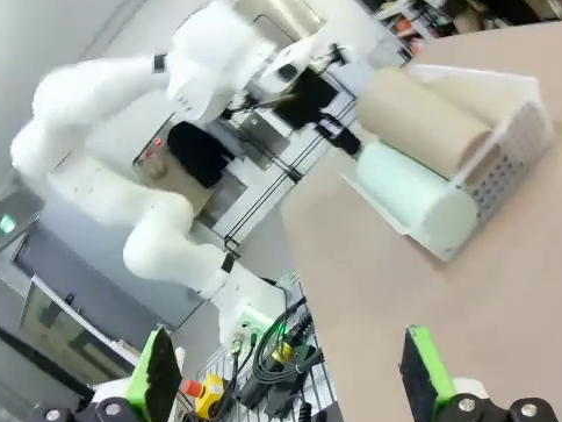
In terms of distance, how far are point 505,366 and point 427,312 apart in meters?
0.12

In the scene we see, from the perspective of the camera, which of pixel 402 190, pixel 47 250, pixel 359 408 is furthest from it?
pixel 47 250

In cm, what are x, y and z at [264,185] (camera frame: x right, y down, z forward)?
(-16.7, -25.3, 420.2)

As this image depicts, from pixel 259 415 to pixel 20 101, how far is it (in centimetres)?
344.5

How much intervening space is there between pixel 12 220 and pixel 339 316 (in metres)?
4.22

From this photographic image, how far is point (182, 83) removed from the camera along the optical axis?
1.866 ft

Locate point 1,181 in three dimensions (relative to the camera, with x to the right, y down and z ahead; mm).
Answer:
(-3020, -315, 3874)

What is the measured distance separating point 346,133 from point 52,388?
9.699ft

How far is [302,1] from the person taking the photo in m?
3.83

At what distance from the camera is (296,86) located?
562mm

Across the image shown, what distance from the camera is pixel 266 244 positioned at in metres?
3.66

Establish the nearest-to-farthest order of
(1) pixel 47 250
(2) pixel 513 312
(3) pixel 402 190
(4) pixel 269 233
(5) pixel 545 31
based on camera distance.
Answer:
(2) pixel 513 312 → (3) pixel 402 190 → (5) pixel 545 31 → (4) pixel 269 233 → (1) pixel 47 250

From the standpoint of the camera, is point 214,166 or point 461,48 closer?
point 461,48

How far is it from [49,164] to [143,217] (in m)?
0.23

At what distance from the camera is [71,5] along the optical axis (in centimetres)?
263.5

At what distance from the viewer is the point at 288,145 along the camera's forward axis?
4.13 m

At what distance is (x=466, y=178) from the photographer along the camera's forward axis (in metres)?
0.37

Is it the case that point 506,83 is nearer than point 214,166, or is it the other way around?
point 506,83

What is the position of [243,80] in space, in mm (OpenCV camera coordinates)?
(-52, -177, 558)

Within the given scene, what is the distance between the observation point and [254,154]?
4.12m

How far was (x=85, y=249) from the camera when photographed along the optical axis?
3968 mm

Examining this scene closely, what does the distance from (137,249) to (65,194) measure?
19.8 centimetres

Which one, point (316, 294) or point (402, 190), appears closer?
point (402, 190)
